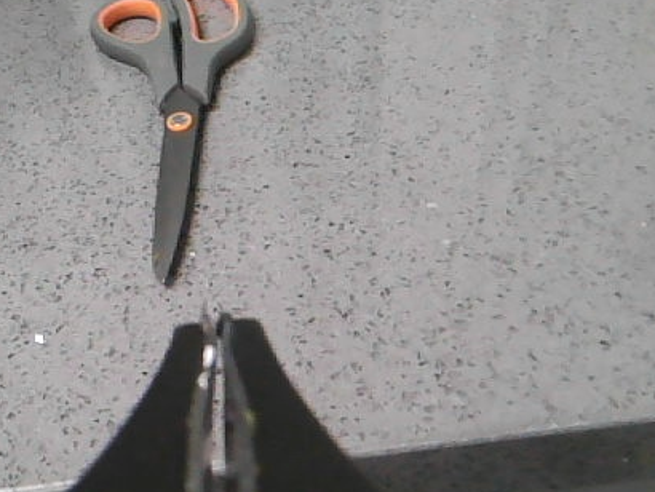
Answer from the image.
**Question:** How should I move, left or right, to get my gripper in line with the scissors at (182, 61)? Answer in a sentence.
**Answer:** To reach the scissors at (182, 61), the hand has to go left.

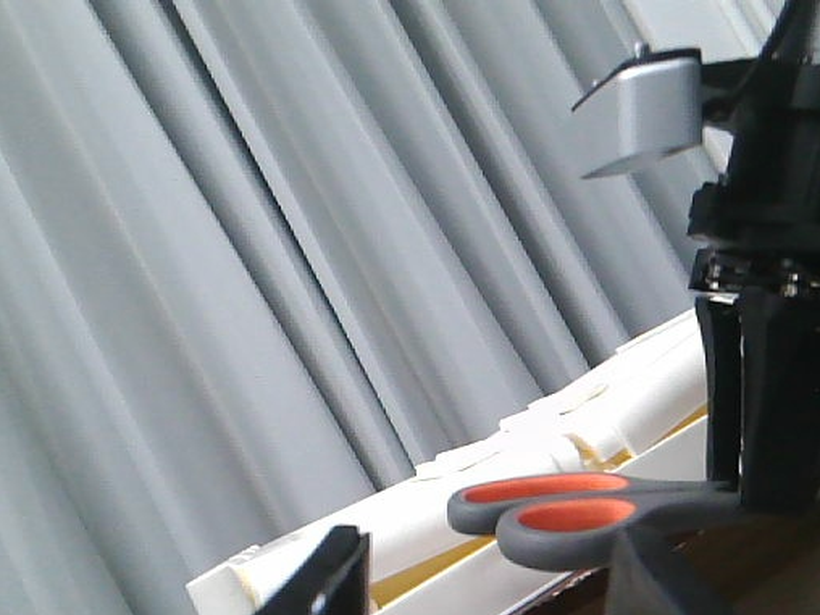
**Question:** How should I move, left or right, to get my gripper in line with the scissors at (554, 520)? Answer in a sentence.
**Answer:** To reach the scissors at (554, 520), the hand has to go right.

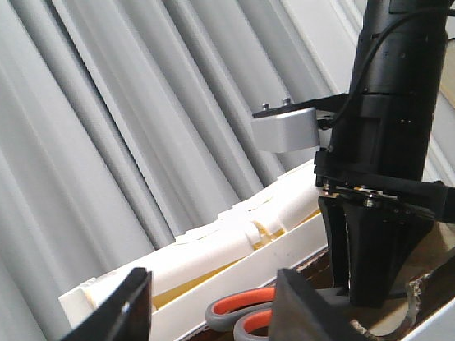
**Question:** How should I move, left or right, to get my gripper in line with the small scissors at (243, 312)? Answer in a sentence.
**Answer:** To reach the small scissors at (243, 312), the hand has to go right.

